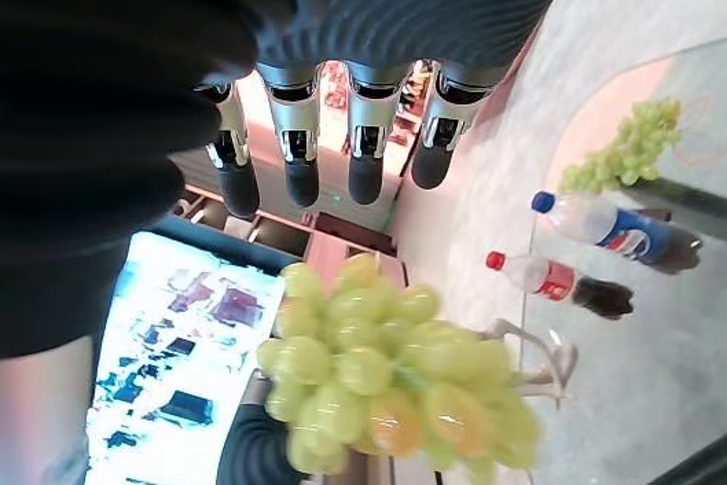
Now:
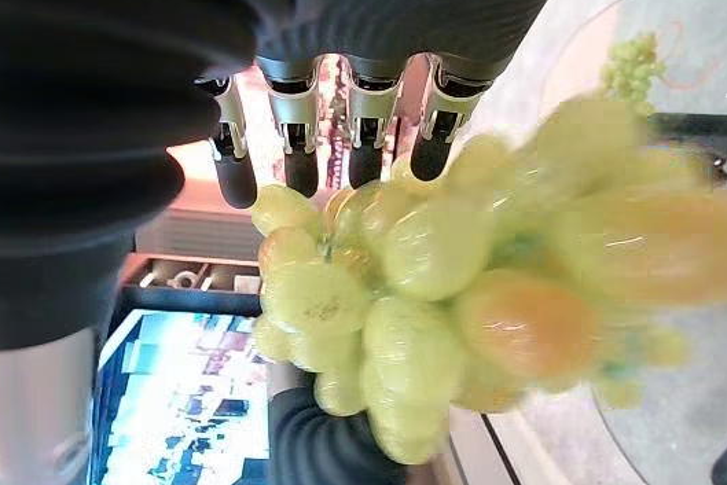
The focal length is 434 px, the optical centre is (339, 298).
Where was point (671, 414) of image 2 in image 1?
[590, 456]
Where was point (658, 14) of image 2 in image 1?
[700, 79]
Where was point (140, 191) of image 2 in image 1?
on the gripper
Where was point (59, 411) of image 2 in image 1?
on the gripper
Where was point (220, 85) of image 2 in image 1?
on the gripper
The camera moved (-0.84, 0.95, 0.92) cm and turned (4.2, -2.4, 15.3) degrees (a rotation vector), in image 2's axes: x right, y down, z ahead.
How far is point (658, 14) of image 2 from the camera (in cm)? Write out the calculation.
Match in image 1: (700, 79)
Lens distortion: small
With the camera's turn undone = (700, 79) rotated by (-4.2, 2.4, -15.3) degrees = (649, 23)
Disparity in x = 649 - 658 = -9 px, too small to triangulate
Estimated depth ≈ 69.1 cm
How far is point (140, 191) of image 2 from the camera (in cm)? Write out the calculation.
Match in image 1: it moves with the camera, so can't triangulate
Estimated depth ≈ 5.5 cm
